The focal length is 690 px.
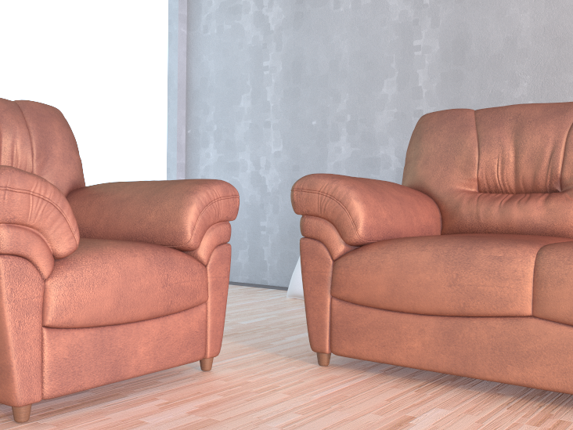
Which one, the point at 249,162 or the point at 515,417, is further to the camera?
the point at 249,162

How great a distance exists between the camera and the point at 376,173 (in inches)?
163

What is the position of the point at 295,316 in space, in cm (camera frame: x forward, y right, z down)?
(341, 4, 50)

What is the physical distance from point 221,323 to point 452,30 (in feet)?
7.94

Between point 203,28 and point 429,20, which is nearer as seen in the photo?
point 429,20

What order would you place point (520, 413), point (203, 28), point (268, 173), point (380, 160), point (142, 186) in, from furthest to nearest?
point (203, 28) > point (268, 173) > point (380, 160) > point (142, 186) > point (520, 413)

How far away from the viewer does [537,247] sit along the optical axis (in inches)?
78.6

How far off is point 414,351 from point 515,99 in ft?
6.67

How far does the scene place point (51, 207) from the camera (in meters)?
1.66

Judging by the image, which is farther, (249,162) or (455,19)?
(249,162)

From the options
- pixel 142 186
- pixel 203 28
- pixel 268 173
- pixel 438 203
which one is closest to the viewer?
pixel 142 186

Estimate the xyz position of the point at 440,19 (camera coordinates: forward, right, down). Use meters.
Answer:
(3.94, 0.84, -1.07)

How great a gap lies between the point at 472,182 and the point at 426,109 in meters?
1.31

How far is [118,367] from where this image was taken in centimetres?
186

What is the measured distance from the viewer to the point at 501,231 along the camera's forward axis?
8.48ft

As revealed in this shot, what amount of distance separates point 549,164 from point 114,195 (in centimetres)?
157

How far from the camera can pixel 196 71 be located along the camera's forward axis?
4.94 metres

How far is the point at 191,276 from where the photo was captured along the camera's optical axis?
2079 millimetres

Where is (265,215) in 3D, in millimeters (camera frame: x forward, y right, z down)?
(4603, -138, 6)

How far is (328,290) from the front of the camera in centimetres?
231

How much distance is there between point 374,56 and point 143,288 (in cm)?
269

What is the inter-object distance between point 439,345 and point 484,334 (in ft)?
0.46

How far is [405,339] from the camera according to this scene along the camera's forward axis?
2.15m
